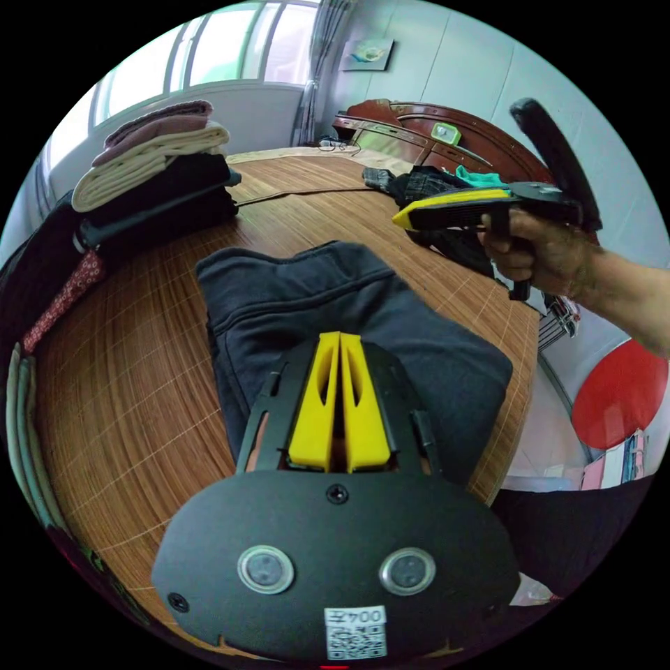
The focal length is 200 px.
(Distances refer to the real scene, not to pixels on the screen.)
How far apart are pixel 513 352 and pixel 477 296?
17.2 centimetres

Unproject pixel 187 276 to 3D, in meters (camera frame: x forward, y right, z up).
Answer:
(0.301, -0.289, 0.126)

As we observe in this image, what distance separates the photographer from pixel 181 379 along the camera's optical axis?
21.3 centimetres

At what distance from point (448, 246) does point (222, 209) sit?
2.103 ft

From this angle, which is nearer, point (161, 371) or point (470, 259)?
point (161, 371)

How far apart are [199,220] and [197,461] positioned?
500 mm

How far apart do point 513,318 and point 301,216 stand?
0.66 metres

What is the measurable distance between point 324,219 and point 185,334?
1.462ft

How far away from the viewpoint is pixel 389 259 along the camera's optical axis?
0.43m

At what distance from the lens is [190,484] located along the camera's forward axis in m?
0.15

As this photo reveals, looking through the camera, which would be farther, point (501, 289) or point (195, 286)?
point (501, 289)

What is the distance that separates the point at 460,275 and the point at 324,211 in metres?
0.43

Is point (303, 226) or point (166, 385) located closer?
point (166, 385)

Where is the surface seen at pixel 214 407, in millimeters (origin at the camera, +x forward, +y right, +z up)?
(207, -152, -81)

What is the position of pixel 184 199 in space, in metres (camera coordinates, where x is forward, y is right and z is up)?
(0.282, -0.334, 0.308)

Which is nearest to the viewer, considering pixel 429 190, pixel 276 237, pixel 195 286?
pixel 195 286

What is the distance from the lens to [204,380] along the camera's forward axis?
221 mm

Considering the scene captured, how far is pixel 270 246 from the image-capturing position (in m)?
0.38

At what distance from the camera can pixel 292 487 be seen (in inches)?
1.87

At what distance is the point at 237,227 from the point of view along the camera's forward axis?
0.40m

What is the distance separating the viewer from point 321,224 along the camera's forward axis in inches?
18.35

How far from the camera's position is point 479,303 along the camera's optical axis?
42.2cm

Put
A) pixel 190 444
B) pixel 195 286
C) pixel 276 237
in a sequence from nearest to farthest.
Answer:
pixel 190 444 → pixel 195 286 → pixel 276 237
